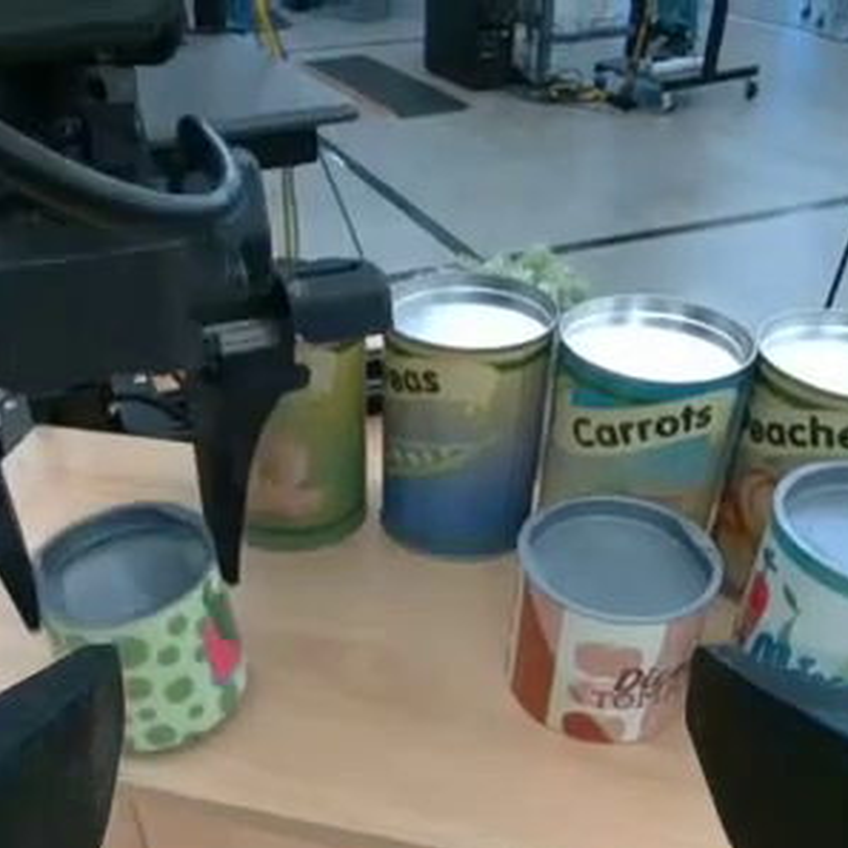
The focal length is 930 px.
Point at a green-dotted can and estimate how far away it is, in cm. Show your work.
Location: (127, 569)
Endpoints: (104, 513), (182, 746)
Span in the image = √((182 − 104)² + (746 − 513)²) = 246 px
True span ≈ 8.3 cm
Distance = focal length × true span / span in the image = 930 × 8.3 / 246 = 31.4 cm
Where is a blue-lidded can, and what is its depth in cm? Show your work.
Location: (655, 366)
Endpoints: (554, 394), (738, 418)
Span in the image = √((738 − 554)² + (418 − 394)²) = 186 px
True span ≈ 6.2 cm
Distance = focal length × true span / span in the image = 930 × 6.2 / 186 = 31.0 cm
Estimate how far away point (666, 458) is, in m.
0.319
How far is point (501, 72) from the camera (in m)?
4.696
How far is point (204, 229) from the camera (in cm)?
20.0
